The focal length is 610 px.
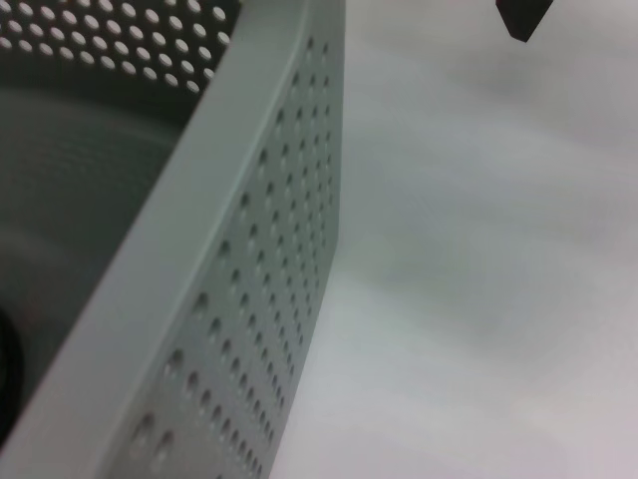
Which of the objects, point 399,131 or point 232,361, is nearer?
point 232,361

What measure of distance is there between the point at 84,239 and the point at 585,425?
0.671 feet

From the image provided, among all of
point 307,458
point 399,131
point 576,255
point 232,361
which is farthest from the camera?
point 399,131

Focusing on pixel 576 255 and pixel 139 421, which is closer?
pixel 139 421

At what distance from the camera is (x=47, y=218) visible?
0.260m

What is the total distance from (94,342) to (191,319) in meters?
0.029

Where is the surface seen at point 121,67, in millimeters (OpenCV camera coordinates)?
(-80, -74, 258)

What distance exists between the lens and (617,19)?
0.312 m

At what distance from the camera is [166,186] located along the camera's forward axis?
0.077 m

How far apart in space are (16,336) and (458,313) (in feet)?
0.545

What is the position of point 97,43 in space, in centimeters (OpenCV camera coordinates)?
(-8.8, -8.2, 25.0)

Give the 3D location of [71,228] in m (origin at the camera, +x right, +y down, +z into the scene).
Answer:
(-0.101, -0.007, 0.257)

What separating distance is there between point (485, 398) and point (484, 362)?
0.044 ft

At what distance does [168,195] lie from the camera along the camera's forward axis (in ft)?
0.249

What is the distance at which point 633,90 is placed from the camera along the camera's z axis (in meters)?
0.288

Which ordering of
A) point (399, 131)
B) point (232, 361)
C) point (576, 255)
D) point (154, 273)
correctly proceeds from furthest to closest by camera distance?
point (399, 131)
point (576, 255)
point (232, 361)
point (154, 273)

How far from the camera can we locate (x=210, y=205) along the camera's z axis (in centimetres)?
7.6

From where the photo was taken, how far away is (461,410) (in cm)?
21.7

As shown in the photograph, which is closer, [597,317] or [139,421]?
[139,421]

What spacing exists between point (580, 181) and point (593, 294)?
0.179 ft

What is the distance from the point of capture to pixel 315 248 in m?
0.185

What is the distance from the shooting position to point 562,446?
21.0cm

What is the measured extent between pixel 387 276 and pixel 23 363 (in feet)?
0.462
